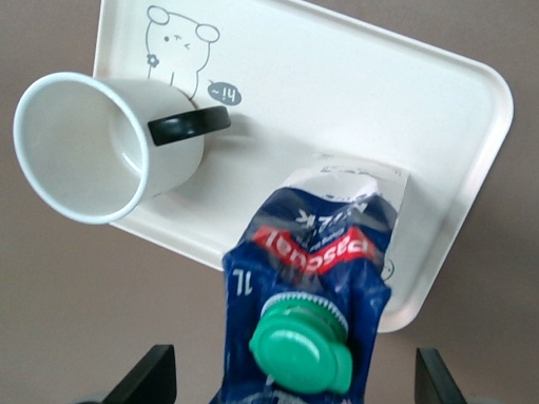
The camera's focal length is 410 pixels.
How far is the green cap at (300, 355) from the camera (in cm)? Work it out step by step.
Real size: about 3.4 cm
Edges: (300, 293), (300, 392)
Size in the image = 392 - 293 = 99 px
Distance from the camera = focal length * real size / size in the image = 410 * 3.4 / 99 = 14.1 cm
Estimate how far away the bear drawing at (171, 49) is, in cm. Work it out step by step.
Real size: about 5.2 cm
Edges: (145, 39), (206, 64)
Size in the image = sqrt((206 - 145)^2 + (64 - 39)^2) = 66 px
Distance from the camera = focal length * real size / size in the image = 410 * 5.2 / 66 = 32.3 cm
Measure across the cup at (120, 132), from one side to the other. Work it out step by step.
Real size: about 9.2 cm
Edges: (113, 221), (125, 79)
Size in the image = sqrt((125 - 113)^2 + (221 - 79)^2) = 143 px
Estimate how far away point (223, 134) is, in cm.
32.3
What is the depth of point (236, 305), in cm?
14.0
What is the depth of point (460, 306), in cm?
32.9
